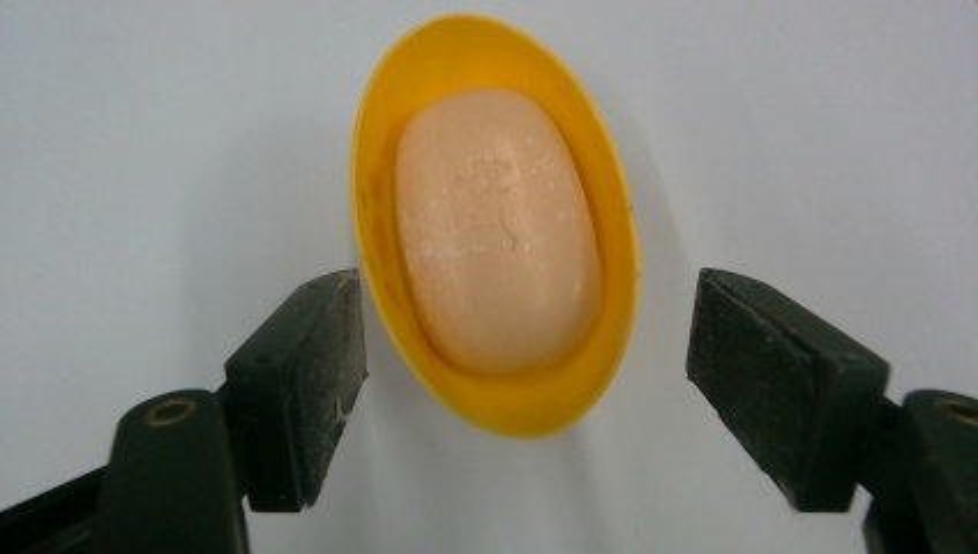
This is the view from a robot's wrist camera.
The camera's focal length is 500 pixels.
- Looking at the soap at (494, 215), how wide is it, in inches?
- 2 in
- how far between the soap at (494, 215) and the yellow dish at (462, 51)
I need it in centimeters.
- 6 cm
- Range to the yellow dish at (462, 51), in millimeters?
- 167 mm
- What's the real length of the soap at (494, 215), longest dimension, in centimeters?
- 9 cm
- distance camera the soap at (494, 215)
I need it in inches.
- 6 in
